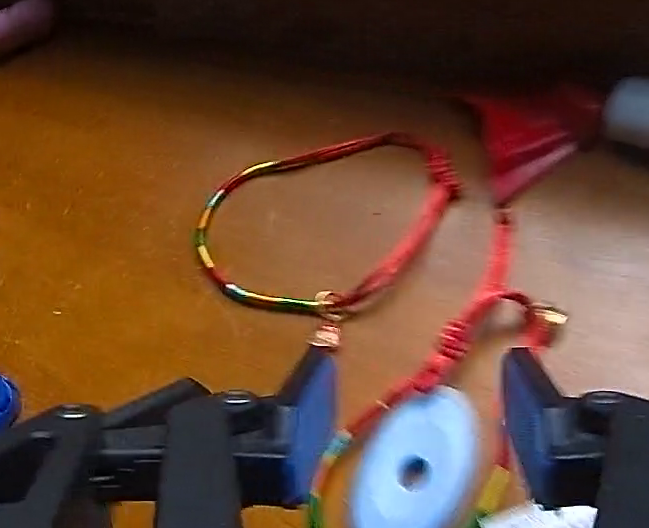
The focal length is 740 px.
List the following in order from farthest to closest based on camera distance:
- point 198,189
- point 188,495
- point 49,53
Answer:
1. point 49,53
2. point 198,189
3. point 188,495

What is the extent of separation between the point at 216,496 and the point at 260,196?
8.62 inches

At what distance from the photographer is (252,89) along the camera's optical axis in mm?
336

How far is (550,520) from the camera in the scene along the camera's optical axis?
0.178 meters

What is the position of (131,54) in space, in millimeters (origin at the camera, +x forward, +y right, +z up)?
(395, -109, 113)

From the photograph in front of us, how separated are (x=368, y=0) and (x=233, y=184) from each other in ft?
0.317

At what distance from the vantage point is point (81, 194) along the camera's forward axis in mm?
327

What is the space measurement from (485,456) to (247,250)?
11.9cm

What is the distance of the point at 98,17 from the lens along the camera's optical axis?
1.413 feet

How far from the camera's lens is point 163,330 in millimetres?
261

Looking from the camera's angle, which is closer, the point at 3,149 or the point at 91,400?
the point at 91,400

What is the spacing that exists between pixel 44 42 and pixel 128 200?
0.657ft

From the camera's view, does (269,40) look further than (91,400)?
Yes

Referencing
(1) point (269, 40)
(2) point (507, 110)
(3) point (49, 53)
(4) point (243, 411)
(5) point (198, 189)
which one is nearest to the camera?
(4) point (243, 411)

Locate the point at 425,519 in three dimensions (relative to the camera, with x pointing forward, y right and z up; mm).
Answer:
(185, 25, -67)

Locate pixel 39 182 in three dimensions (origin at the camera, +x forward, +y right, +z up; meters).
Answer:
(0.345, -0.140, 0.037)

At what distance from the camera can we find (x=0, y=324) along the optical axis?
0.290 metres

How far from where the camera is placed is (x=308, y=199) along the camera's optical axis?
0.920 ft

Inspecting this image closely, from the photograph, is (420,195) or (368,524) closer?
(368,524)

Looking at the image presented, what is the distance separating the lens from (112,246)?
29.9cm

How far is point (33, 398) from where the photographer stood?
0.854ft

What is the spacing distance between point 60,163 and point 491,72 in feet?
0.686

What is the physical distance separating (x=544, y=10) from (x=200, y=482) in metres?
0.231
